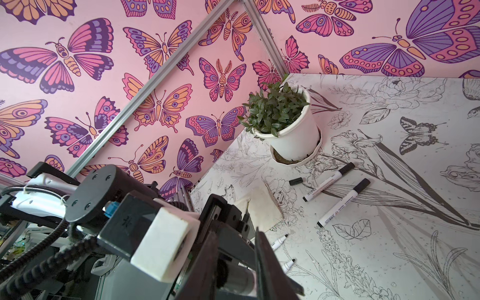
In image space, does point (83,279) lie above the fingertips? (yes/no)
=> no
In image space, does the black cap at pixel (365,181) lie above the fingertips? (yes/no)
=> yes
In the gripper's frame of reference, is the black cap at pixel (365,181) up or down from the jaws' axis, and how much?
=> 5in down
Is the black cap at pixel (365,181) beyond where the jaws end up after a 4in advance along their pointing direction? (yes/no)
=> yes
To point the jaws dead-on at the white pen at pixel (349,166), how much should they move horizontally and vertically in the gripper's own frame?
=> 11in right; 5in down
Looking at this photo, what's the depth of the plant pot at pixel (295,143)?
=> 18in
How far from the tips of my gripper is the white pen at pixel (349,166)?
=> 16in
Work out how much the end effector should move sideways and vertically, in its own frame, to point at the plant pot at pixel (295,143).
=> 7in right; 4in down
